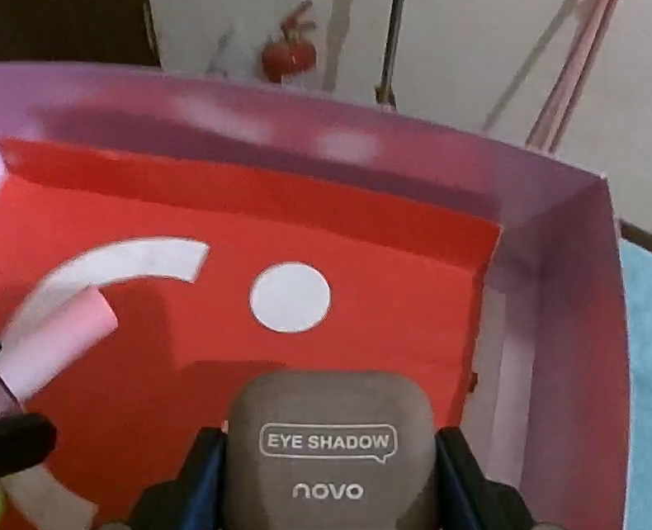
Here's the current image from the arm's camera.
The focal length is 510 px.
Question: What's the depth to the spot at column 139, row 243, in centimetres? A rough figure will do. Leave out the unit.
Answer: 22

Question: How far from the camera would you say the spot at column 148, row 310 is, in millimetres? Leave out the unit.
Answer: 203

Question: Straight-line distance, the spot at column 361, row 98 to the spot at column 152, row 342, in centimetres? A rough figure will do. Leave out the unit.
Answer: 114

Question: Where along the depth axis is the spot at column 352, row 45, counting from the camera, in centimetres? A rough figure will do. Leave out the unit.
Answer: 112

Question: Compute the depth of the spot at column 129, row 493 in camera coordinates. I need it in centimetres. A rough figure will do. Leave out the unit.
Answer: 16

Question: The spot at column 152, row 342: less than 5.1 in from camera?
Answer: No

